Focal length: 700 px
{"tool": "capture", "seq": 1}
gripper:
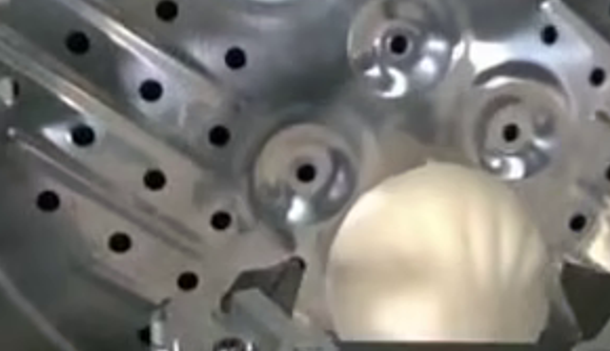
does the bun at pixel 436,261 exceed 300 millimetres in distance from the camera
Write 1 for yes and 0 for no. 0
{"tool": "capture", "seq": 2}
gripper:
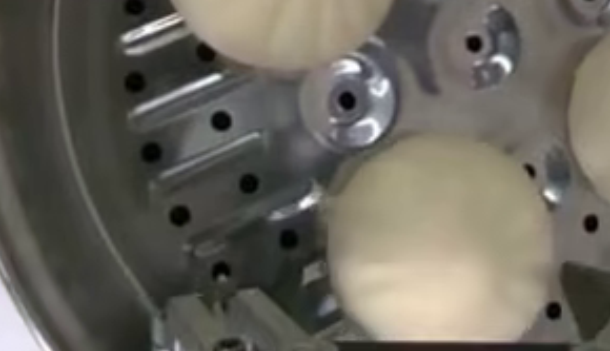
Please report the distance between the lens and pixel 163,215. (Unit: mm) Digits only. 233
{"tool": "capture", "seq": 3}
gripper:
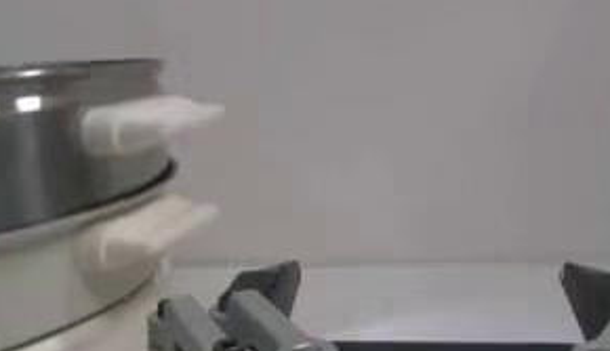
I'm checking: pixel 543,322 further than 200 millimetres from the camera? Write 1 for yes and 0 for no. 1
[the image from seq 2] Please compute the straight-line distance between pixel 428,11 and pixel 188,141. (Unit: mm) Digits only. 94
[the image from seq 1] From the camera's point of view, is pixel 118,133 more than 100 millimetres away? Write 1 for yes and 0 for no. 1
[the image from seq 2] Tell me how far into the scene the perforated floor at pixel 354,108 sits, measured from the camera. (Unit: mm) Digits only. 242
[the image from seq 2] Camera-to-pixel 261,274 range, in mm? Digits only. 249
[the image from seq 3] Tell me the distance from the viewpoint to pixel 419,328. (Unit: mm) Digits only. 522
